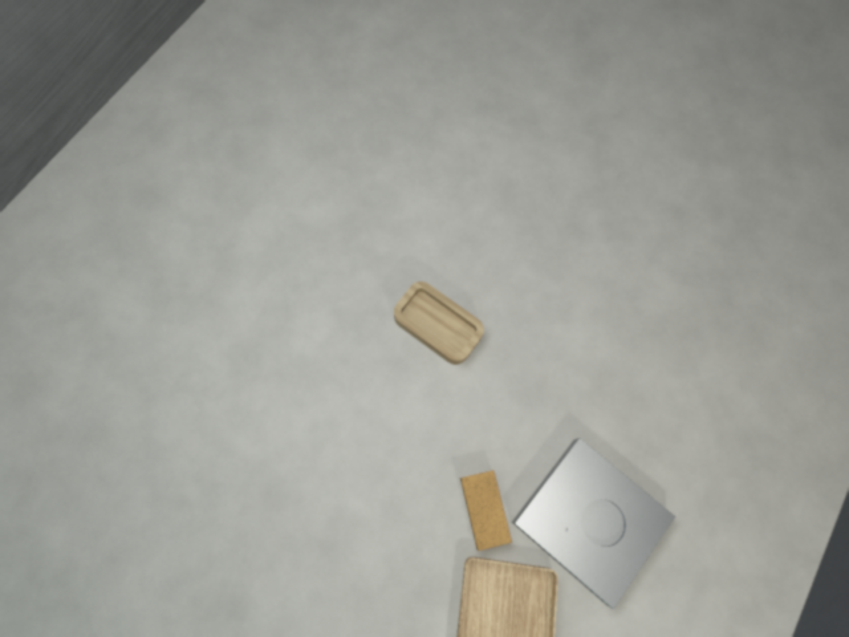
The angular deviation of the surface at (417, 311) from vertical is 90 deg.
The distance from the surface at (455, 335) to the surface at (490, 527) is 0.226 m.
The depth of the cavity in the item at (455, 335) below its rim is 0.015 m.
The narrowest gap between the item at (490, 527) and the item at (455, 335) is 0.131 m.
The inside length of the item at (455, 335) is 0.090 m.
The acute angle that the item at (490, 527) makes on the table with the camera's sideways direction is 77 deg.
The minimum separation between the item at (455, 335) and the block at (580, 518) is 0.159 m.
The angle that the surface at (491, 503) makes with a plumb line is 90 deg.
